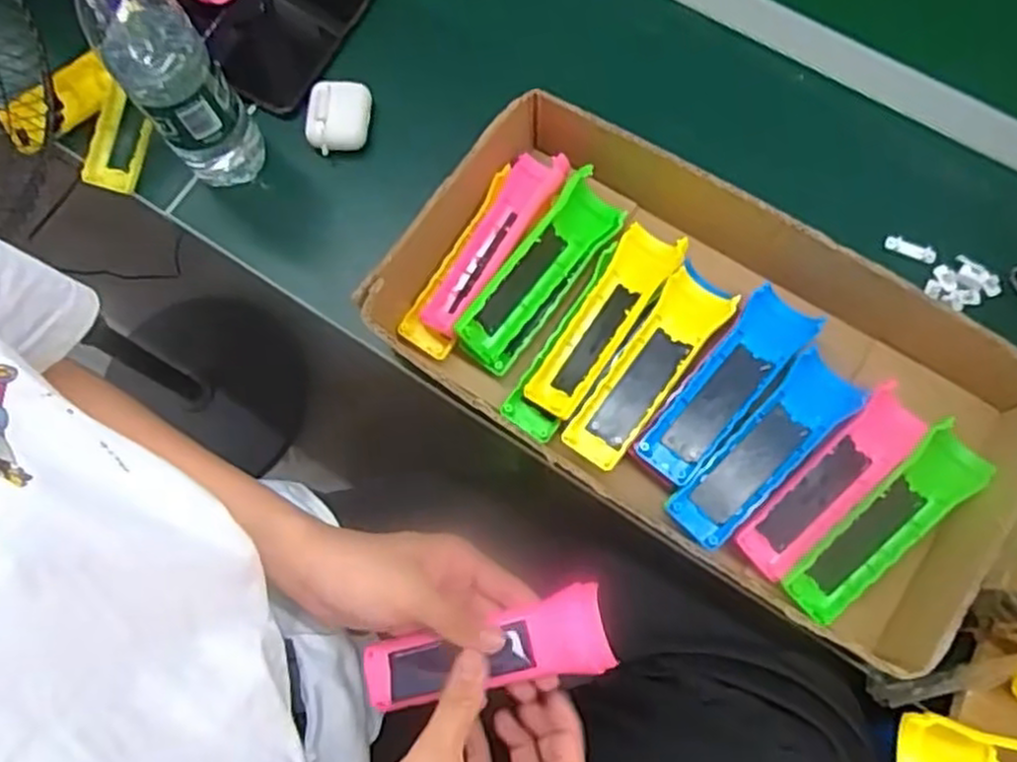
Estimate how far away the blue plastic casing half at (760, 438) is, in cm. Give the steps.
Opposite edges: (839, 375), (683, 532)
Physical size ~ 15.2 cm
Size in pixels = sqrt((839 - 683)**2 + (532 - 375)**2) = 221 px
Focal length ~ 760 px
Distance = focal length * physical size / size in pixels = 760 * 15.2 / 221 = 52.3 cm
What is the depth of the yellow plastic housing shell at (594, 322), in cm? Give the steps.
Opposite edges: (660, 238), (543, 413)
Physical size ~ 15.2 cm
Size in pixels = sqrt((660 - 543)**2 + (413 - 238)**2) = 211 px
Distance = focal length * physical size / size in pixels = 760 * 15.2 / 211 = 54.7 cm
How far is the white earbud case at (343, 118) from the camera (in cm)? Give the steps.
Opposite edges: (339, 81), (340, 154)
Physical size ~ 6.0 cm
Size in pixels = sqrt((340 - 339)**2 + (154 - 81)**2) = 73 px
Distance = focal length * physical size / size in pixels = 760 * 6.0 / 73 = 62.5 cm
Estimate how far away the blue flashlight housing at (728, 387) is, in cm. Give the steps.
Opposite edges: (790, 305), (661, 475)
Physical size ~ 15.0 cm
Size in pixels = sqrt((790 - 661)**2 + (475 - 305)**2) = 213 px
Distance = focal length * physical size / size in pixels = 760 * 15.0 / 213 = 53.5 cm
